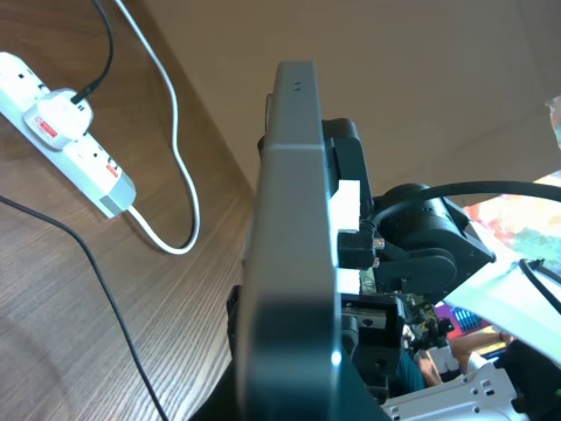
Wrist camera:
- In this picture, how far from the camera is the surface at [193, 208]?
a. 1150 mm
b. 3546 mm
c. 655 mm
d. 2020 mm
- c
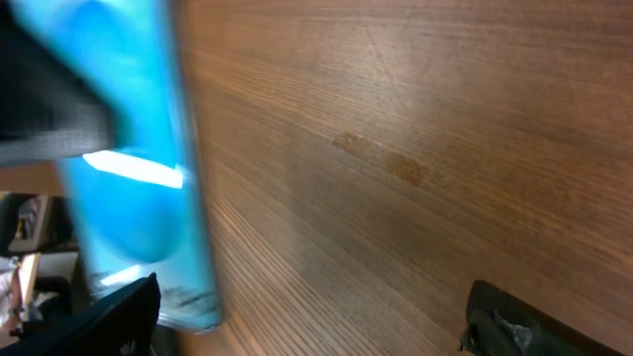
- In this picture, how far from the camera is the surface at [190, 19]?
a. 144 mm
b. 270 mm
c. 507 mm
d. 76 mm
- c
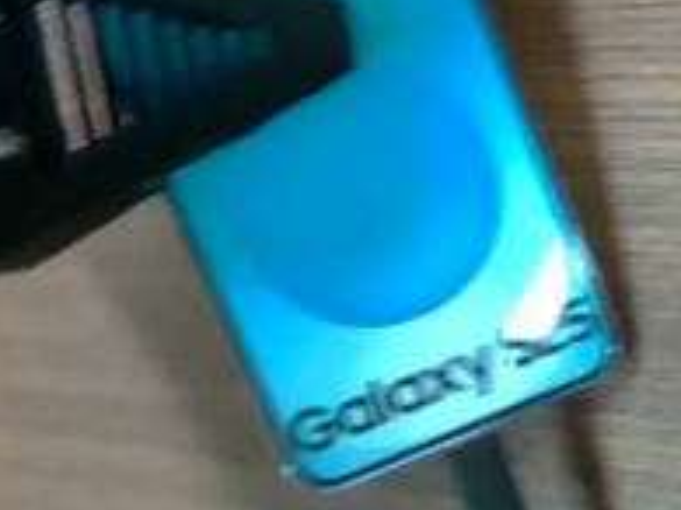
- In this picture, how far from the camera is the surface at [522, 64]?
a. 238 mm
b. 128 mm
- a
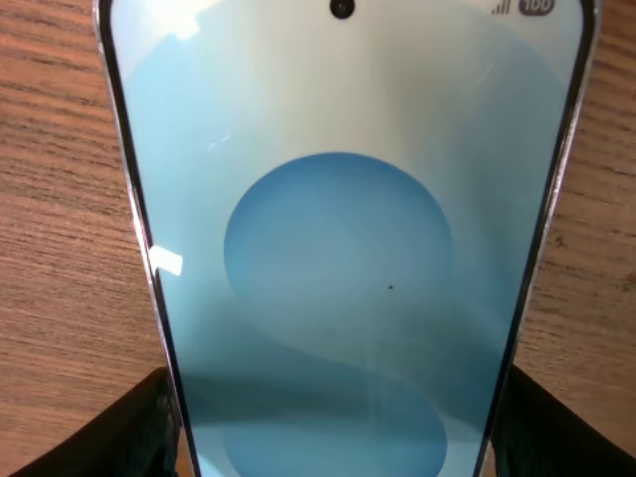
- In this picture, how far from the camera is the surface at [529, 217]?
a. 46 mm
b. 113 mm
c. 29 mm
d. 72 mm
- d
